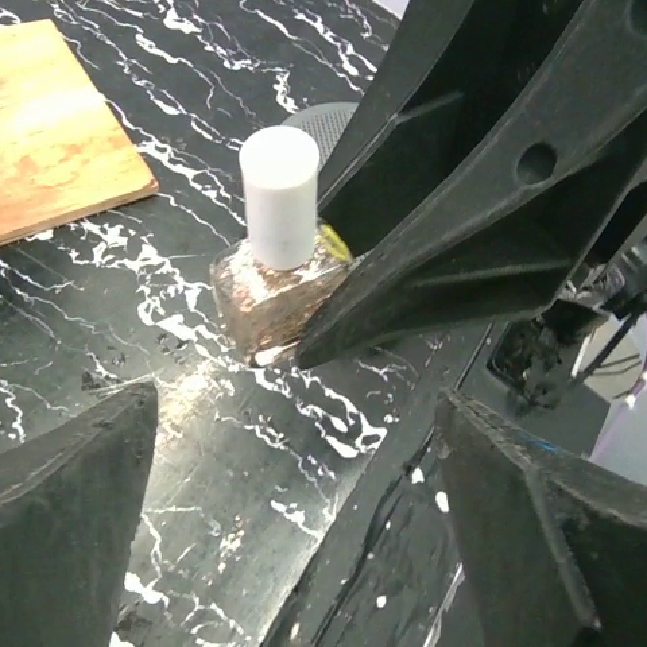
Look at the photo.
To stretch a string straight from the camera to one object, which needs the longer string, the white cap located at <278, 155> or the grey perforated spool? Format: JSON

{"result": "the grey perforated spool"}

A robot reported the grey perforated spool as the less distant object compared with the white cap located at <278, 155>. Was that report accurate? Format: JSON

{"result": "no"}

